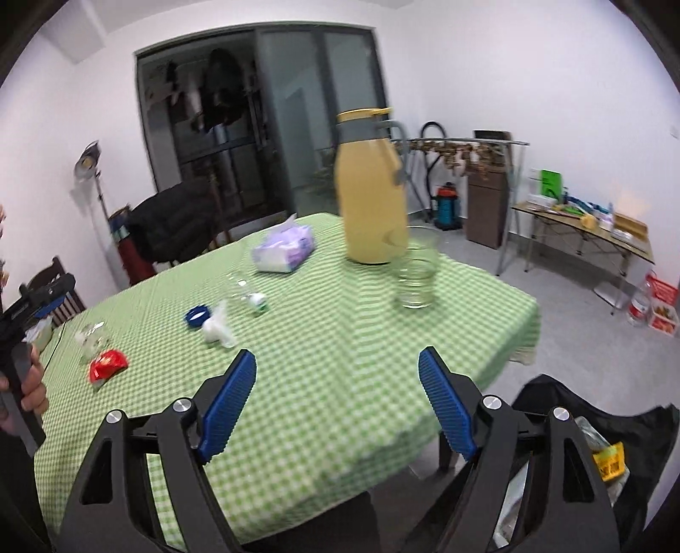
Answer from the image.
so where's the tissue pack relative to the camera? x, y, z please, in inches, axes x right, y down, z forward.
(-4.4, -2.6, 20.9)
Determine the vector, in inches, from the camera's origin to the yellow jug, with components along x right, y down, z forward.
(2.4, -6.5, 18.0)
